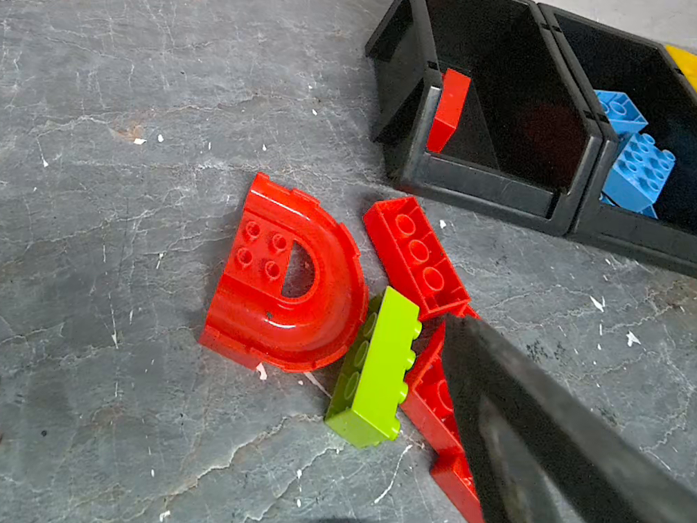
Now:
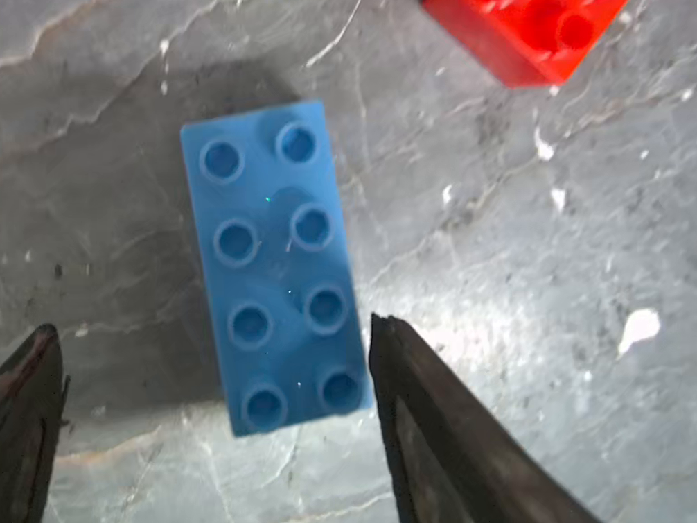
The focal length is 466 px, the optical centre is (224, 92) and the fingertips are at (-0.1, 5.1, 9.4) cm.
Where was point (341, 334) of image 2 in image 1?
out of view
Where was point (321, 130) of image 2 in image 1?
out of view
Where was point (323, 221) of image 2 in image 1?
out of view
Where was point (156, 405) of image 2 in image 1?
out of view
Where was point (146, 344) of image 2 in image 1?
out of view
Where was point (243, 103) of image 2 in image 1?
[342, 522]
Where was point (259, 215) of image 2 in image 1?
out of view
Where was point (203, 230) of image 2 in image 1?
out of view
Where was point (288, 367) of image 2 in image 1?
out of view
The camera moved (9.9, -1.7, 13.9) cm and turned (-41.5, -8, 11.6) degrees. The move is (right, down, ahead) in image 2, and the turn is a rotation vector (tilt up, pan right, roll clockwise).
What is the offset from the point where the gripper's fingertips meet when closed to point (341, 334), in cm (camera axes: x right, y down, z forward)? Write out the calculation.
Same point in image 1: out of view, so can't triangulate
Depth by eye ≈ 9.6 cm
Right of the camera ≈ 2.4 cm
Down from the camera ≈ 4.7 cm
Offset = (right, down, depth) - fingertips = (2.4, 4.7, 9.6) - (-0.1, 5.1, 9.4) = (2.5, -0.4, 0.2) cm
Between the fingers? maybe
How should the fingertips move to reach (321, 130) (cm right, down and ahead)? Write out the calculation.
Same point in image 1: out of view, so can't triangulate
Depth by eye ≈ 9.7 cm
Right of the camera = (x - centre x) · depth / focal length = (321 - 224) · 9.7 / 466 = 2.0 cm
Down from the camera = (y - centre y) · depth / focal length = (130 - 92) · 9.7 / 466 = 0.8 cm
Offset = (right, down, depth) - fingertips = (2.0, 0.8, 9.7) - (-0.1, 5.1, 9.4) = (2.1, -4.3, 0.3) cm
Between the fingers? no
